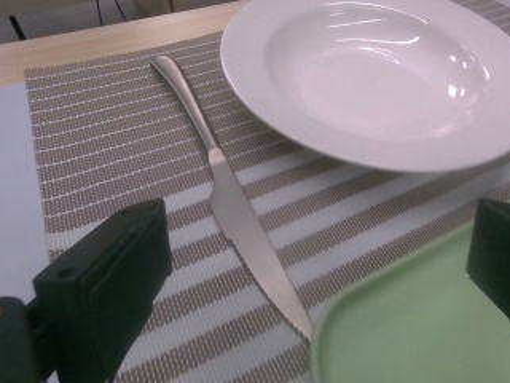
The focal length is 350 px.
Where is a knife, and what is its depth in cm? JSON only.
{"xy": [243, 222], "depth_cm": 18.7}
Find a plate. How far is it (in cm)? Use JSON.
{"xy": [378, 75], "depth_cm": 26.7}
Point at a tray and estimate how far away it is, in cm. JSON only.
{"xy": [464, 327], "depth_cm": 15.9}
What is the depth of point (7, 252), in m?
0.17
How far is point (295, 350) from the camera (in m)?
0.15
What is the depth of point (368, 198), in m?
0.20
